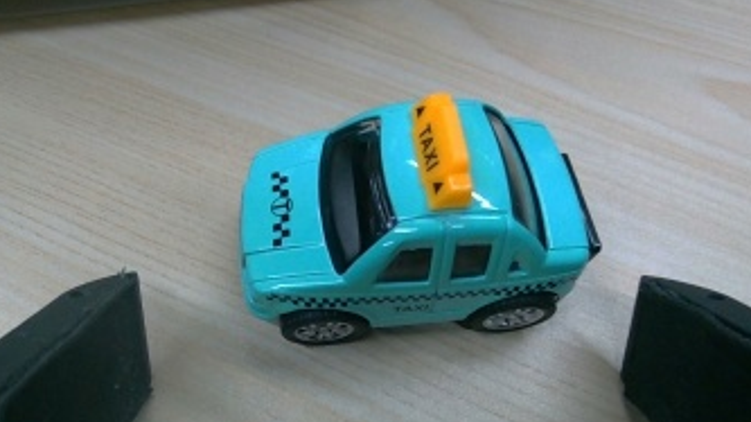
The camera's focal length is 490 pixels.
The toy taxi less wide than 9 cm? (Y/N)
Y
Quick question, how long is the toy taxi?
6.1 cm
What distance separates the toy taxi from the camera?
7.7 cm
